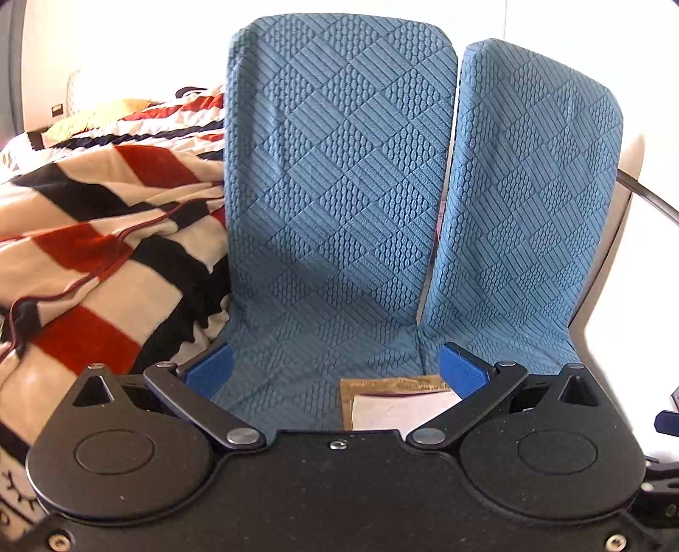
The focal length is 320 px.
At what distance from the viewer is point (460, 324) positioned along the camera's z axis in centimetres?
56.7

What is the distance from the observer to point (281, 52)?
1.292 feet

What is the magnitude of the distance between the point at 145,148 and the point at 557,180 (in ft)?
2.52

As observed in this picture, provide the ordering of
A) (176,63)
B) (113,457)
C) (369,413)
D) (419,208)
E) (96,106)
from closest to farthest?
(113,457) < (369,413) < (419,208) < (96,106) < (176,63)

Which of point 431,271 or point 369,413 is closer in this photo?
point 369,413

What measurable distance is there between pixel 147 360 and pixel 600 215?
2.547 ft

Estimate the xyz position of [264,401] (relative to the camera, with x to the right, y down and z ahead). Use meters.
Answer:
(-0.108, 0.196, 0.434)

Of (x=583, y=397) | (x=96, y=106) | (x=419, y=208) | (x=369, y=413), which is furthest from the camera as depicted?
(x=96, y=106)

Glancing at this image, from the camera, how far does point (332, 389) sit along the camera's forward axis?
46.2 centimetres

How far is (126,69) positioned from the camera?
1.34 metres

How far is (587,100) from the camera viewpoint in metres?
0.35

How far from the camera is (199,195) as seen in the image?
558 millimetres

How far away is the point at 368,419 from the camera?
377 millimetres

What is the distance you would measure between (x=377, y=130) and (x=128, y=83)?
1.86 metres

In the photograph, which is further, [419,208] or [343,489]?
[419,208]

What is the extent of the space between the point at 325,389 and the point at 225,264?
29.5cm

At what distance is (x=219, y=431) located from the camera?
0.201 ft

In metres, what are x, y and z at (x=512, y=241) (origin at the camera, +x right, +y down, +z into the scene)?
(0.296, -0.045, 0.484)

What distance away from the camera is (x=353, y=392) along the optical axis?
452mm

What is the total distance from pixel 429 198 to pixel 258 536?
1.581 ft

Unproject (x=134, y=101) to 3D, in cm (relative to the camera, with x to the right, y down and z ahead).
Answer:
(-100.4, -82.2, 118.0)

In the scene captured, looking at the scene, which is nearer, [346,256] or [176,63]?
[346,256]

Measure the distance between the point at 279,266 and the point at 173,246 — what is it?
0.19 meters
